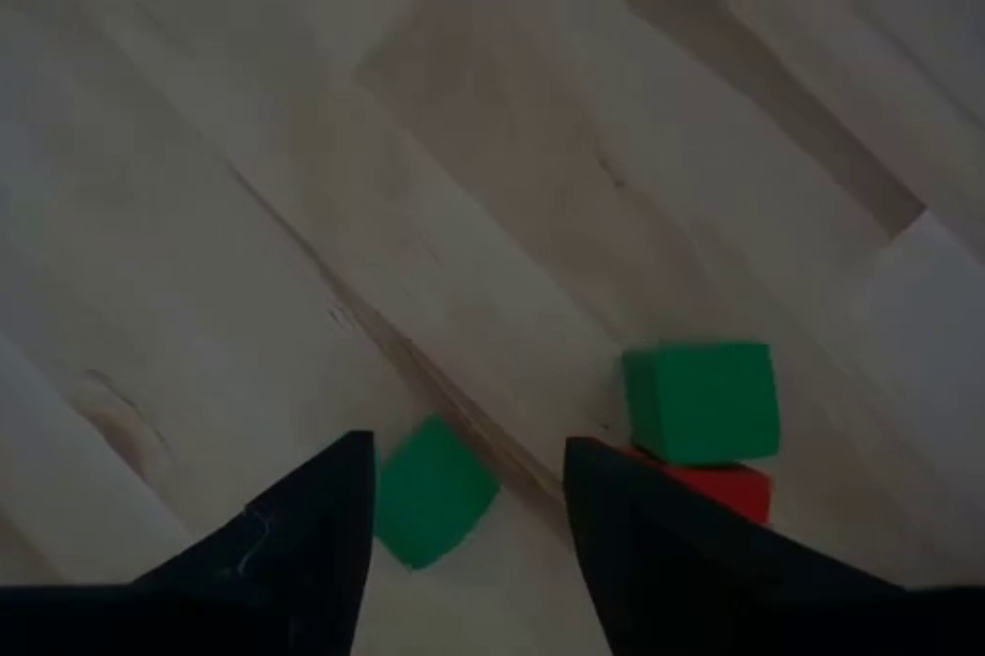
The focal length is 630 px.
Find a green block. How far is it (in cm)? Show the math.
Pixel: (701, 385)
Edge pixels: (630, 412), (775, 392)
Size in pixels = sqrt((775 - 630)^2 + (412 - 392)^2) = 146 px
Actual size: about 3.7 cm
Depth = focal length * actual size / size in pixels = 630 * 3.7 / 146 = 16.0 cm
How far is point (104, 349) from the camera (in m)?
0.204
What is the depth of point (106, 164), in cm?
20.2
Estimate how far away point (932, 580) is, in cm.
18.7
